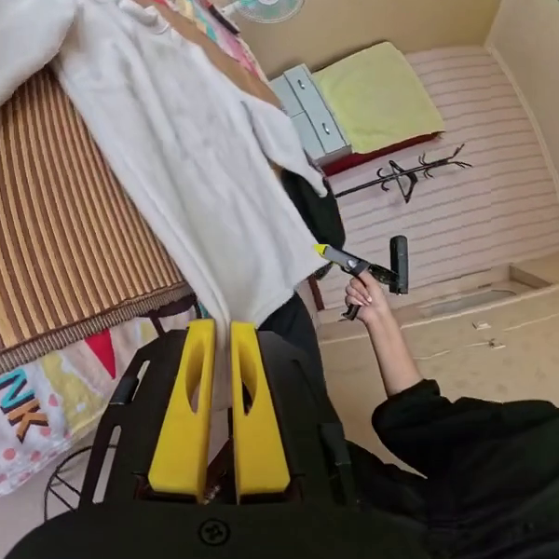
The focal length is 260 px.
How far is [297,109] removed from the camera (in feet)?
7.22

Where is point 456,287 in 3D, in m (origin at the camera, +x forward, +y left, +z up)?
(2.489, -1.878, -0.005)

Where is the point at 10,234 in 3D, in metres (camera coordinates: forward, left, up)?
(0.112, 0.170, 0.040)

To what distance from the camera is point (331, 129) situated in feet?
7.18

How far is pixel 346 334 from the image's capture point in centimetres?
228.5

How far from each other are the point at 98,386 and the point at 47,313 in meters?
0.07

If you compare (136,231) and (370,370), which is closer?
(136,231)

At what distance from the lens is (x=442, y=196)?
2396 millimetres

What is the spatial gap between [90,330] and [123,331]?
32 millimetres

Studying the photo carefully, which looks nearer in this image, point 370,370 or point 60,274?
point 60,274

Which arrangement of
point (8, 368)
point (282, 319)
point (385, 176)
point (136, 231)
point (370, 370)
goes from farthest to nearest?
point (385, 176), point (370, 370), point (282, 319), point (136, 231), point (8, 368)

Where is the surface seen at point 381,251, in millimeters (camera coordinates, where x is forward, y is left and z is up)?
(2761, -1091, 324)

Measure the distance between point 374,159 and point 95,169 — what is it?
279.7 cm

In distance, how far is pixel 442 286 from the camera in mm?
2556

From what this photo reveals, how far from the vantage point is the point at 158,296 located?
22.3 cm

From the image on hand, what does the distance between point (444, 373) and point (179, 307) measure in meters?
1.40

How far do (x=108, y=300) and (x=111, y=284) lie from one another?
0.52 inches

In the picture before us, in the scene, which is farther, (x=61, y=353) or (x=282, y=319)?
(x=282, y=319)

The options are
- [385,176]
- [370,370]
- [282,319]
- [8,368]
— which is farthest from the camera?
[385,176]

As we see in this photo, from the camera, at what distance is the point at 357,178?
8.607ft

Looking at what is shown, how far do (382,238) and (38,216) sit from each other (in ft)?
9.55

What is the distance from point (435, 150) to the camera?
226.6 centimetres

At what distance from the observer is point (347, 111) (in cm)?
220.0
